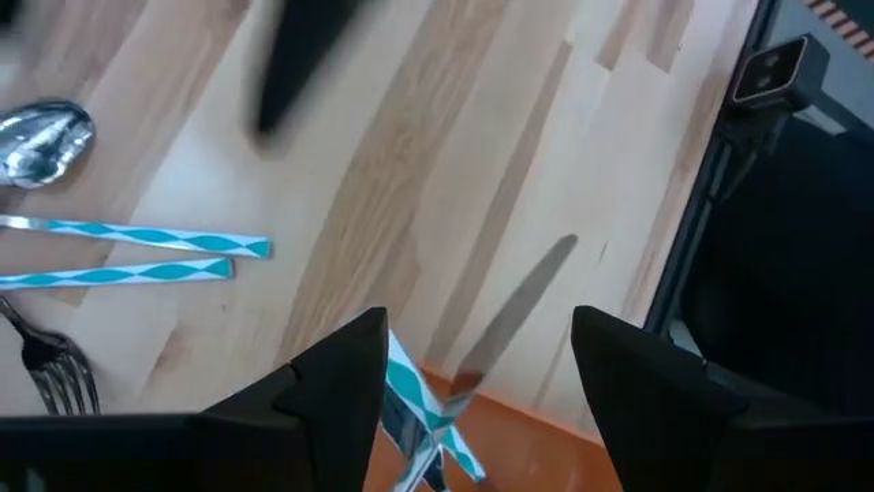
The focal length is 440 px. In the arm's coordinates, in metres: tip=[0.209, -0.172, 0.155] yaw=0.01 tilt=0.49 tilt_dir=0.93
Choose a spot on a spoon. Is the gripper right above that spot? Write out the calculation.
Spoon: at (47, 129)
Where the gripper would land: (374, 292)
Error right in the image: about -0.162 m
Error up in the image: about 0.083 m
Image right, in the arm's axes = (cos(yaw), sin(yaw)) = (cos(0.01), sin(0.01)) = (1.000, 0.010)
Image up, in the arm's axes = (-sin(yaw), cos(yaw)) = (-0.010, 1.000)
Move = error right * image right + error up * image up = -0.162 * (1.000, 0.010) + 0.083 * (-0.010, 1.000) = (-0.163, 0.081) m
New position = tip + move = (0.209, -0.172) + (-0.163, 0.081) = (0.046, -0.091) m
Distance to move = sqrt((-0.163)^2 + 0.081^2) = 0.182 m
Lined up (within 0.02 m)? 0.182 >= 0.02, so no
